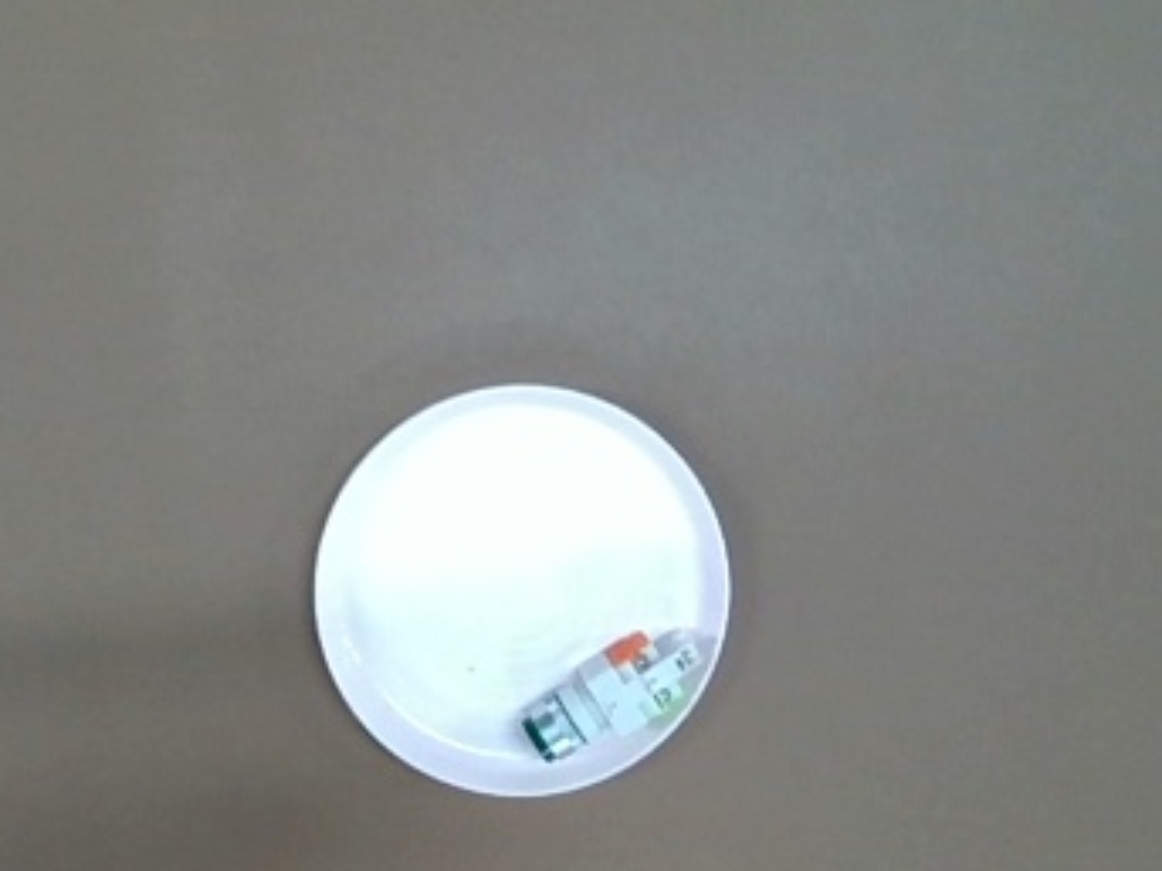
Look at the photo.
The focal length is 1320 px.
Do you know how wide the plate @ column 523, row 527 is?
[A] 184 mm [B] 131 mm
[A]
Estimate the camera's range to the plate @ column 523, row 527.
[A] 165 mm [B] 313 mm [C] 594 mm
[C]
